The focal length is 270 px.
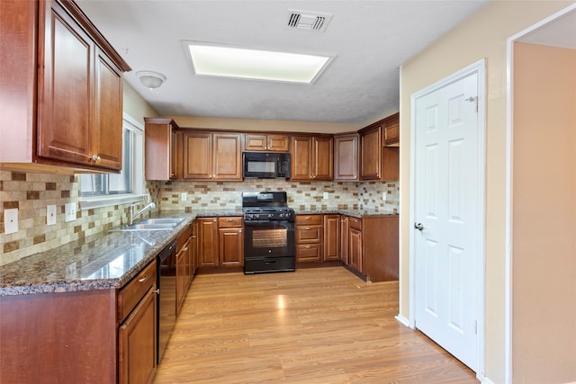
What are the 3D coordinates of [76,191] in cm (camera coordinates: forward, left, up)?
(191, 149, 1)

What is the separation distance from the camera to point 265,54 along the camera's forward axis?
8.28 ft

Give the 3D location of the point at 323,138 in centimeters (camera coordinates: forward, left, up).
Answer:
(438, -57, 86)

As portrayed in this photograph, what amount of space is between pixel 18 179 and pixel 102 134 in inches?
17.6

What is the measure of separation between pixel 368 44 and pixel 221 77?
1.42 metres

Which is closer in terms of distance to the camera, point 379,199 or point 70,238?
point 70,238

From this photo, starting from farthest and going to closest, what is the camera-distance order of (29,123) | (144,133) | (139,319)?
1. (144,133)
2. (139,319)
3. (29,123)

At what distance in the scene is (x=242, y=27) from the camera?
1.87m

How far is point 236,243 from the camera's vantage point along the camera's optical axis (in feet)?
12.6

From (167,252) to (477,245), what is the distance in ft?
6.82

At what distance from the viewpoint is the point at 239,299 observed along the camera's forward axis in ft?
9.68

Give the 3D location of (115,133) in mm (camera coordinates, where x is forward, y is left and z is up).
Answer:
(1702, 1079, 366)

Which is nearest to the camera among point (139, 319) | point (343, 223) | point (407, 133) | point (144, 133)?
point (139, 319)

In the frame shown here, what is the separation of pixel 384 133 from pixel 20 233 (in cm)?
348

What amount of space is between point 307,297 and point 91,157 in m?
2.44

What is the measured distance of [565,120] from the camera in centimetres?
157

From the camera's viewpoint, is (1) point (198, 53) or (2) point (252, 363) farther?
(1) point (198, 53)

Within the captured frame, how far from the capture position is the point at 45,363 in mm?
1100

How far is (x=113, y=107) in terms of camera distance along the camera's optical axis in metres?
1.67

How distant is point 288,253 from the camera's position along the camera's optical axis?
155 inches

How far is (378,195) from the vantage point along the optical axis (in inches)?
164

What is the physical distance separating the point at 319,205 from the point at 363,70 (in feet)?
8.37

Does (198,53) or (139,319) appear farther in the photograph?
(198,53)
